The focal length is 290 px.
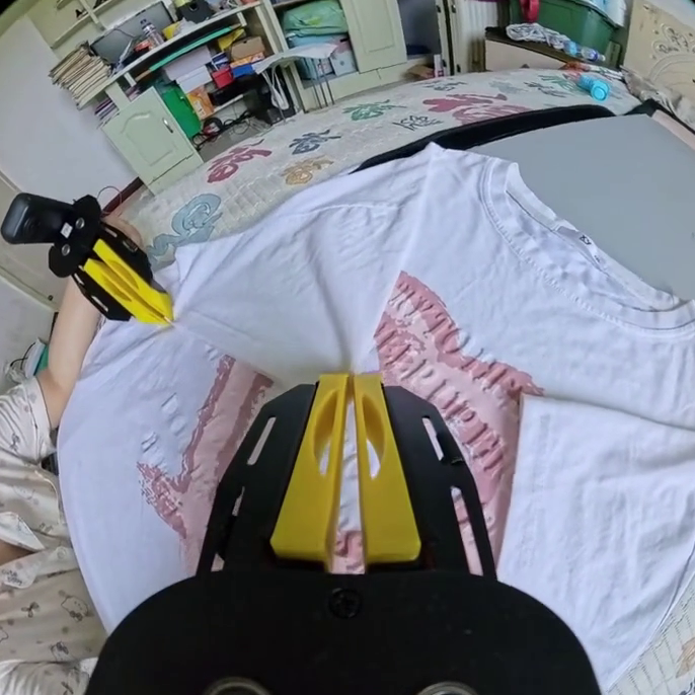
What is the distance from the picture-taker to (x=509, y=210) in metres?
0.30

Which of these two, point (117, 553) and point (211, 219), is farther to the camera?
point (211, 219)

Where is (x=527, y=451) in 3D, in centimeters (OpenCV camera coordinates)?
(13.9, 7.6, 18.4)

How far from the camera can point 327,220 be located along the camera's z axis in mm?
341

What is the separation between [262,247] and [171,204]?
1.245 feet

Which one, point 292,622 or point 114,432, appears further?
point 114,432

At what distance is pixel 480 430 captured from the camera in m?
0.20

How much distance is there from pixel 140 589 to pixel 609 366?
55.1 centimetres

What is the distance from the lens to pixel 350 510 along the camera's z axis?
0.19 meters

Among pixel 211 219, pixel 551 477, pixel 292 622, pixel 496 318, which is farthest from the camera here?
pixel 211 219

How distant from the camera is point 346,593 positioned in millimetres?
42

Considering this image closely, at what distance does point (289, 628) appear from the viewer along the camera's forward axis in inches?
1.35

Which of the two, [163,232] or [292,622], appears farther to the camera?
[163,232]

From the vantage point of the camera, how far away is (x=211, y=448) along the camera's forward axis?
25.0 centimetres

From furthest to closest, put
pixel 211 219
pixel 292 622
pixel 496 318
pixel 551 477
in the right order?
1. pixel 211 219
2. pixel 496 318
3. pixel 551 477
4. pixel 292 622

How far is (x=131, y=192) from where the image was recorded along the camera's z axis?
94.42 inches

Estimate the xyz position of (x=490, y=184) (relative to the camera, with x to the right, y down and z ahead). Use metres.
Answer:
(0.183, -0.217, 0.317)

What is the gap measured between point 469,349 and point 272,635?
0.787 ft

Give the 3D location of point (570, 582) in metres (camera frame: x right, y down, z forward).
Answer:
(0.174, 0.173, 0.128)

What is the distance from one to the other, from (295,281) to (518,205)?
0.29m

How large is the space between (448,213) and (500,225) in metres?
0.06

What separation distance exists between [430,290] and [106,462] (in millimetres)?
441

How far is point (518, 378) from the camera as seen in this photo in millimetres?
214
